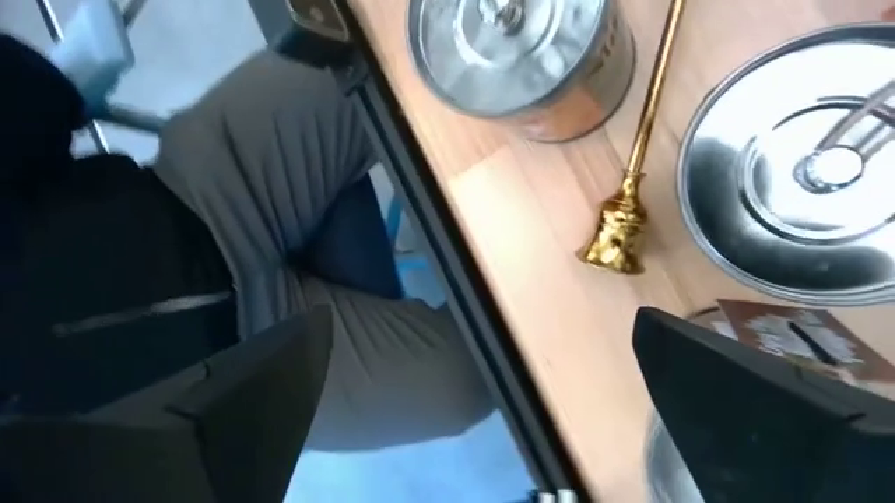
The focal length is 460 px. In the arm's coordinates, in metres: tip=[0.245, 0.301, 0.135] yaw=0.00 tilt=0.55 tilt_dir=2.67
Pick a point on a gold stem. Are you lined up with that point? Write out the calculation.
Gold stem: at (650, 105)
Going straight down, the gripper lands at: (588, 263)
Error right in the image ≈ 0.022 m
Error up in the image ≈ 0.074 m
Image right, in the arm's axes = (cos(yaw), sin(yaw)) = (cos(0.00), sin(0.00)) = (1.000, 0.000)
Image up, in the arm's axes = (-sin(yaw), cos(yaw)) = (0.000, 1.000)
Move = error right × image right + error up × image up = 0.022 × (1.000, 0.000) + 0.074 × (0.000, 1.000) = (0.022, 0.074) m
Goal = tip + move = (0.245, 0.301) + (0.022, 0.074) = (0.267, 0.375) m
Distance to move = √(0.022² + 0.074²) = 0.077 m
Lined up (within 0.02 m)? 0.077 ≥ 0.02, so no
